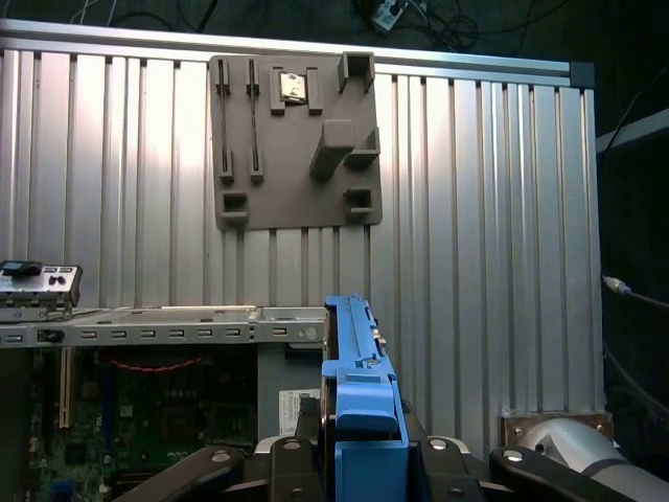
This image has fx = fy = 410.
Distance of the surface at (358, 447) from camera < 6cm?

No

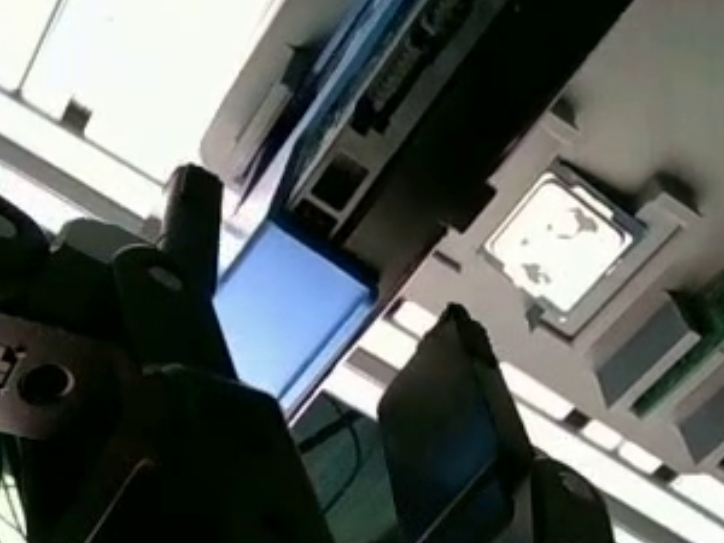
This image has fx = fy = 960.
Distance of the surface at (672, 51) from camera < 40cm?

Yes

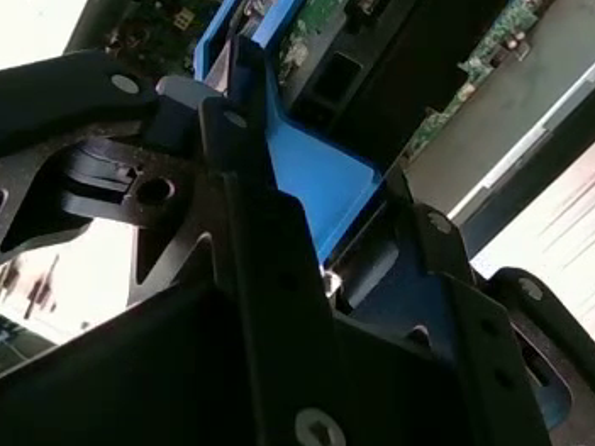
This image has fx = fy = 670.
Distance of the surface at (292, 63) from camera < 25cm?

Yes

